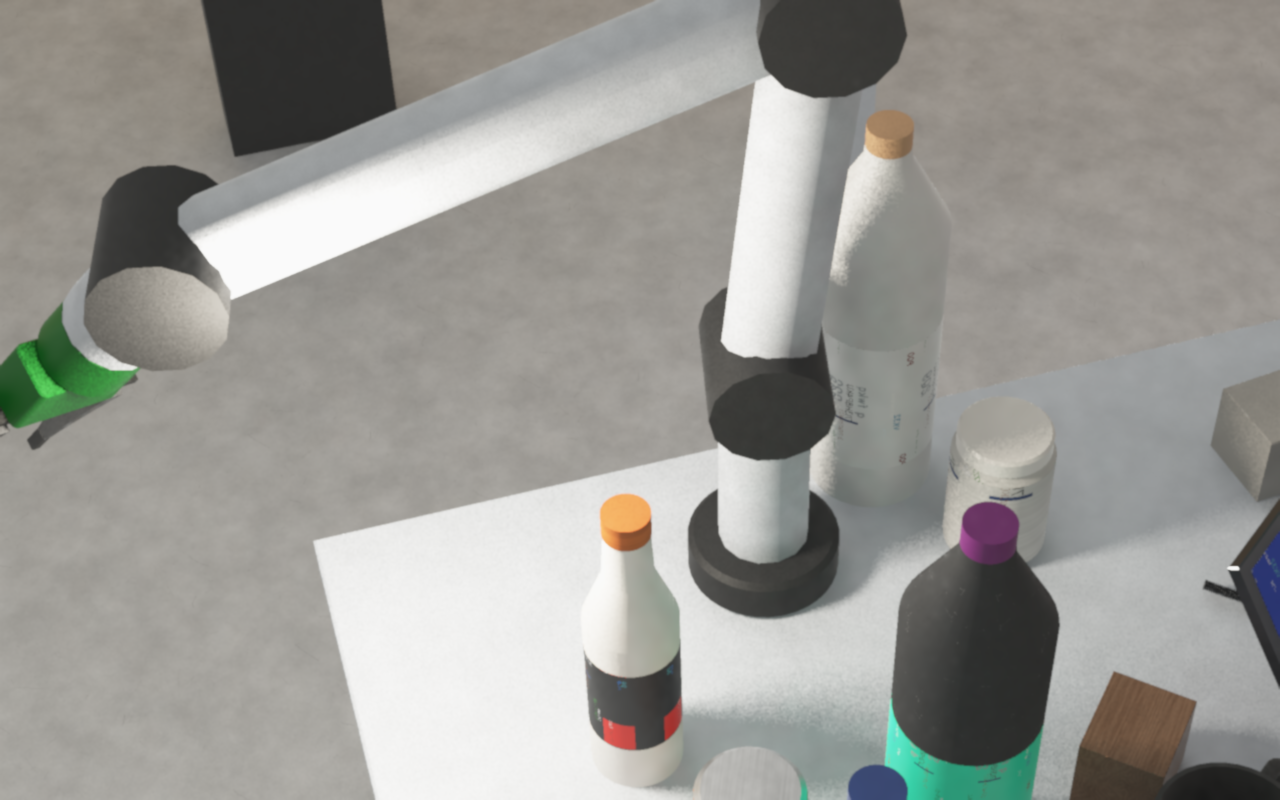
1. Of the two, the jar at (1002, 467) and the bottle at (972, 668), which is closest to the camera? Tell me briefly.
The bottle.
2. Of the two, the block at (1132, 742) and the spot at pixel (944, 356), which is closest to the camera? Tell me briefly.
It looks like the block at (1132, 742) is nearer.
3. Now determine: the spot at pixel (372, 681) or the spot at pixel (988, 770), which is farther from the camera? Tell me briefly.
The spot at pixel (372, 681), I'd say.
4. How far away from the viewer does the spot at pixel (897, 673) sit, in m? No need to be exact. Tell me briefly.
Approximately 1.3 m.
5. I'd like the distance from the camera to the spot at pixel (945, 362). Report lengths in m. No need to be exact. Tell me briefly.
That's 2.9 m.
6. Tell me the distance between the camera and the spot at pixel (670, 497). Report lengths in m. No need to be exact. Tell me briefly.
It's about 1.6 m away.
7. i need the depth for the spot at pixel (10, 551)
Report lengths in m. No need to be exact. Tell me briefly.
About 2.7 m.
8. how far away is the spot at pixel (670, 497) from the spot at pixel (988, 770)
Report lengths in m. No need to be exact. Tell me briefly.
I get 0.4 m.
